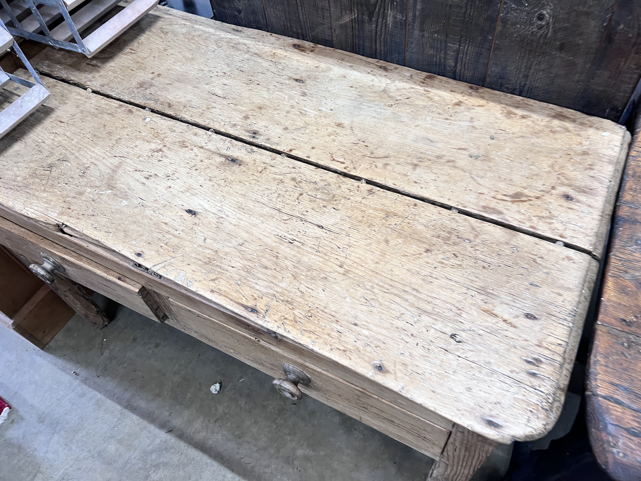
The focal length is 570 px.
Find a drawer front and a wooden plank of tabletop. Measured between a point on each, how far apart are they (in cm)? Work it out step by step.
Drawer front: pixel (318, 383), depth: about 94.5 cm
Wooden plank of tabletop: pixel (368, 119), depth: about 102.0 cm
Gap in the image plane: about 45.7 cm
Depth gap = 102.0 - 94.5 = 7.5 cm
Distance = sqrt(gap in the image plane^2 + depth gap^2) = sqrt(45.7^2 + 7.5^2) = 46.3 cm
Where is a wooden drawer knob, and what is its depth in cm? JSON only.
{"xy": [291, 382], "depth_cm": 96.4}
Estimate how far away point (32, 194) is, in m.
0.98
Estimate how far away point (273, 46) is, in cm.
116.5
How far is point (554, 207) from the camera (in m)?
0.88
